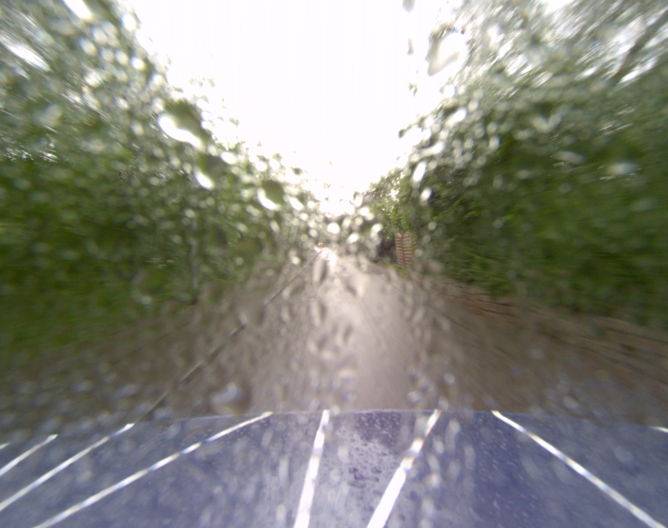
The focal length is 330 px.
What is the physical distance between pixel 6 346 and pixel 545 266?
280 inches

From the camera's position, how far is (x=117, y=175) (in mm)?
3014

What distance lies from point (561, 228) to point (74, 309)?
7.39m

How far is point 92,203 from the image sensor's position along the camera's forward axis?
6.16 metres

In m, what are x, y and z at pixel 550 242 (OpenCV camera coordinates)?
(3.08, -0.31, 4.76)

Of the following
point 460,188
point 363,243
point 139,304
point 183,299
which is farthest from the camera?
point 363,243

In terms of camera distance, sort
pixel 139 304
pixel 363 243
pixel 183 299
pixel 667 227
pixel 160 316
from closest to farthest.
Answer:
pixel 667 227 < pixel 139 304 < pixel 160 316 < pixel 183 299 < pixel 363 243

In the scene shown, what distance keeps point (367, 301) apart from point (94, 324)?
6586 millimetres

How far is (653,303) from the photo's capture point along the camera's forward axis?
3.06m

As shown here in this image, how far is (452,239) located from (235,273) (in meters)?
7.67

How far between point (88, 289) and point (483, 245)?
744 cm

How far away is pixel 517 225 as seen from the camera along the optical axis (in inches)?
216

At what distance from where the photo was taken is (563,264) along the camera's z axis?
434 cm

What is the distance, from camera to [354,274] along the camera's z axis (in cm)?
1759

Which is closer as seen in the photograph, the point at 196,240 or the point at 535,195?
the point at 535,195

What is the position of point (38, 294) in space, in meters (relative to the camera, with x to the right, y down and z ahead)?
(-4.43, 0.44, 4.84)

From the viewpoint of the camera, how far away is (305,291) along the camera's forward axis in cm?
1200

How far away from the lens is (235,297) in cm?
995

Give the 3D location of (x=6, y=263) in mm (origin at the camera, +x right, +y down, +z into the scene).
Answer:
(-4998, -18, 4907)

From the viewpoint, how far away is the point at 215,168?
1039 centimetres

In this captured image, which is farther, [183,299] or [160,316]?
[183,299]

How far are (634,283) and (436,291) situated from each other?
6.55m

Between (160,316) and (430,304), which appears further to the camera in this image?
(430,304)
